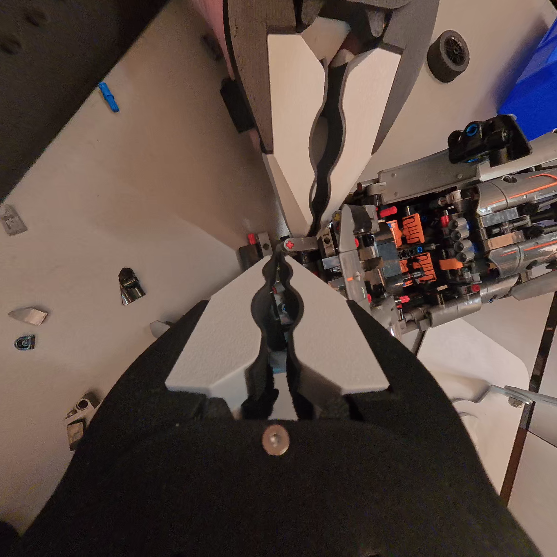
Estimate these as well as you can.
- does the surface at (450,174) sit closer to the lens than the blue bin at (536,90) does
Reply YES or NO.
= YES
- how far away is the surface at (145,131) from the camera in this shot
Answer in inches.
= 6.4
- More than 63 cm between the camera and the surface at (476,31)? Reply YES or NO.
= NO
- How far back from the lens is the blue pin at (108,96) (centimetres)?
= 15.1
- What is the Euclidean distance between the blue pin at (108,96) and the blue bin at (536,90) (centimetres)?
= 39.2
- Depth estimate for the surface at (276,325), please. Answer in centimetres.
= 15.8
